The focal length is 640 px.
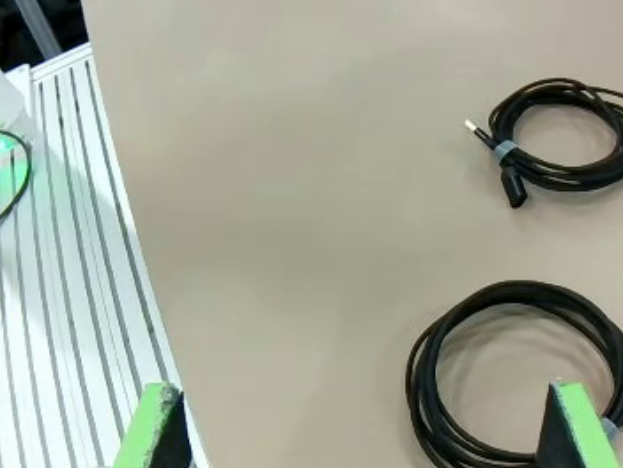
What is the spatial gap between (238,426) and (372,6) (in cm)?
50.7

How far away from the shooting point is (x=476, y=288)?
18.25 inches

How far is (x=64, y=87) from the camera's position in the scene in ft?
3.328

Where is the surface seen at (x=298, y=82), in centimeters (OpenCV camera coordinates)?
(-1.4, -15.6, 64.9)

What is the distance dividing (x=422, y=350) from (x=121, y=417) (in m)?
0.345

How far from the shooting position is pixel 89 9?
86.0cm

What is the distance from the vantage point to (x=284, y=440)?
41.9cm

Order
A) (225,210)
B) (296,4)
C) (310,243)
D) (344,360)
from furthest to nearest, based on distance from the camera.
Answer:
(296,4)
(225,210)
(310,243)
(344,360)

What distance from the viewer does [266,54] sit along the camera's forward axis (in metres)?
0.694

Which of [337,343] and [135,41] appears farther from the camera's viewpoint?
[135,41]

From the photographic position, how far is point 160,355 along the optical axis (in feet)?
2.110

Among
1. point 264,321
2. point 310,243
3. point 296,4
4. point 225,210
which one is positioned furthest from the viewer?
point 296,4

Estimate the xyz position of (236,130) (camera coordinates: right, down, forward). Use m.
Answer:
(-0.074, -0.102, 0.621)

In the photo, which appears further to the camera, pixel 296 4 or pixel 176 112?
pixel 296 4

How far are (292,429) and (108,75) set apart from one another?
1.662ft

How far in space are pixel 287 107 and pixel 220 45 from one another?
158 mm

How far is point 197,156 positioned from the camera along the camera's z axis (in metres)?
0.610

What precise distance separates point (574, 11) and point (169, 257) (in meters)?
0.510

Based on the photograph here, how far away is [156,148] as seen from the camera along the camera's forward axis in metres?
0.628

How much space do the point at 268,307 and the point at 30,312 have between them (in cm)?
38.8

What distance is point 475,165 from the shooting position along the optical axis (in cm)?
53.6

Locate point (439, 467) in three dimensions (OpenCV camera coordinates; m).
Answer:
(0.079, 0.146, 0.377)

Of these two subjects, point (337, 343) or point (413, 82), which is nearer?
point (337, 343)
